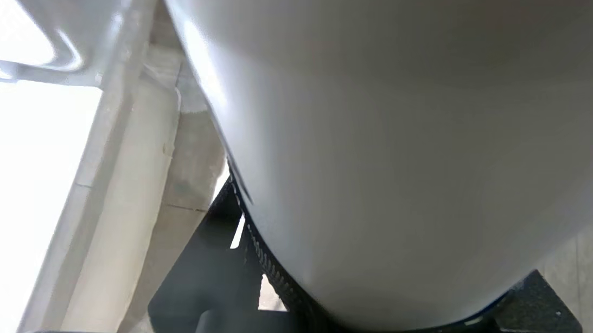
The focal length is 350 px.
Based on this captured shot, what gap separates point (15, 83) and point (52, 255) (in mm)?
115

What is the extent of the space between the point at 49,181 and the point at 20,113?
4.7cm

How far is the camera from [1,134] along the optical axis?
0.232 metres

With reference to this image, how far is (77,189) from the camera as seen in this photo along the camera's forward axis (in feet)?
0.815

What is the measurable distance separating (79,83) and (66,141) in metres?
0.041

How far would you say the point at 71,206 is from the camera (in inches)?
9.63

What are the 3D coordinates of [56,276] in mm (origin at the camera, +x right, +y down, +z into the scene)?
(-156, 72, 234)

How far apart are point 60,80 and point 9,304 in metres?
0.143

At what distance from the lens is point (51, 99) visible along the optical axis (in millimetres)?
240

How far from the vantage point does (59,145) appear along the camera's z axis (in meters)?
0.243

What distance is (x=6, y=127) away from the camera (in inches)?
9.19

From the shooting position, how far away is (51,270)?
0.233 m

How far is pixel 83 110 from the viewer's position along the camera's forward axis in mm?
248

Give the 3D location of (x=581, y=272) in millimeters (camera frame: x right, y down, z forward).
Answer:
(569, 211, 663)

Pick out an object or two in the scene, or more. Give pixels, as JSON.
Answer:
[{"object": "smooth white bottle", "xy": [399, 135]}]
